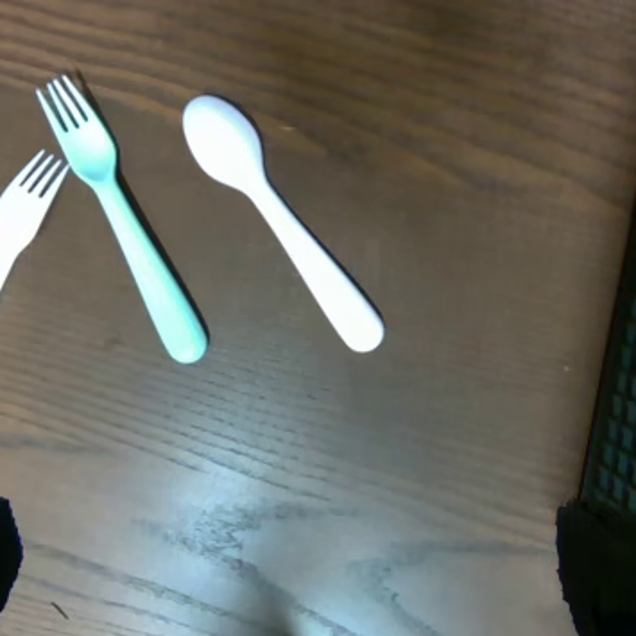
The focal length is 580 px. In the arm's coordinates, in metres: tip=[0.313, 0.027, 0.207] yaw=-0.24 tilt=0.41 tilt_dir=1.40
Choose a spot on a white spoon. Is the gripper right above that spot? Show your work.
White spoon: pixel (223, 135)
Going straight down, the gripper lands at: (290, 367)
Offset right in the image ≈ -0.036 m
Offset up in the image ≈ 0.121 m
Image right, in the arm's axes = (cos(yaw), sin(yaw)) = (cos(-0.24), sin(-0.24)) = (0.971, -0.238)
Image up, in the arm's axes = (-sin(yaw), cos(yaw)) = (0.238, 0.971)
Move = offset right × image right + offset up × image up = -0.036 × (0.971, -0.238) + 0.121 × (0.238, 0.971) = (-0.006, 0.126) m
Target = tip + move = (0.313, 0.027) + (-0.006, 0.126) = (0.307, 0.153) m
Length of the move = √((-0.006)² + 0.126²) = 0.126 m
Lined up (within 0.02 m)? 0.126 ≥ 0.02, so no
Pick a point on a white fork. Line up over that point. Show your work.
White fork: pixel (27, 197)
Going straight down, the gripper lands at: (290, 367)
Offset right in the image ≈ -0.140 m
Offset up in the image ≈ 0.089 m
Image right, in the arm's axes = (cos(yaw), sin(yaw)) = (cos(-0.24), sin(-0.24)) = (0.971, -0.238)
Image up, in the arm's axes = (-sin(yaw), cos(yaw)) = (0.238, 0.971)
Move = offset right × image right + offset up × image up = -0.140 × (0.971, -0.238) + 0.089 × (0.238, 0.971) = (-0.115, 0.120) m
Target = tip + move = (0.313, 0.027) + (-0.115, 0.120) = (0.198, 0.147) m
Length of the move = √((-0.115)² + 0.120²) = 0.166 m
Lined up to begin with (within 0.02 m)? 0.166 ≥ 0.02, so no
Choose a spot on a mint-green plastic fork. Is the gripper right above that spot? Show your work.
Mint-green plastic fork: pixel (74, 122)
Going straight down, the gripper lands at: (290, 367)
Offset right in the image ≈ -0.115 m
Offset up in the image ≈ 0.128 m
Image right, in the arm's axes = (cos(yaw), sin(yaw)) = (cos(-0.24), sin(-0.24)) = (0.971, -0.238)
Image up, in the arm's axes = (-sin(yaw), cos(yaw)) = (0.238, 0.971)
Move = offset right × image right + offset up × image up = -0.115 × (0.971, -0.238) + 0.128 × (0.238, 0.971) = (-0.081, 0.152) m
Target = tip + move = (0.313, 0.027) + (-0.081, 0.152) = (0.232, 0.179) m
Length of the move = √((-0.081)² + 0.152²) = 0.172 m
Lined up (within 0.02 m)? 0.172 ≥ 0.02, so no
